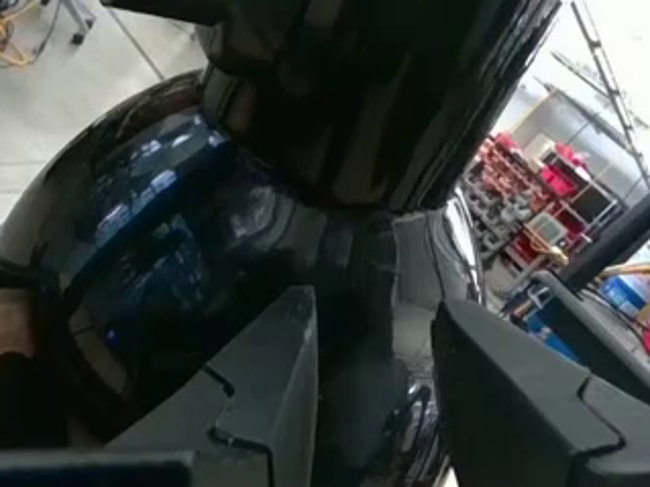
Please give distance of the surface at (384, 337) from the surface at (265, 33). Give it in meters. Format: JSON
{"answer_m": 0.053}

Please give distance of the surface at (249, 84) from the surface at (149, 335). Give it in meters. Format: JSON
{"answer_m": 0.044}

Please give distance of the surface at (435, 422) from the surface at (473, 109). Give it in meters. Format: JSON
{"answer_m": 0.054}

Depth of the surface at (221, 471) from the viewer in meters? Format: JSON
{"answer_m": 0.043}

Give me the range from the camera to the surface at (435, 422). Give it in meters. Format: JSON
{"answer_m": 0.117}

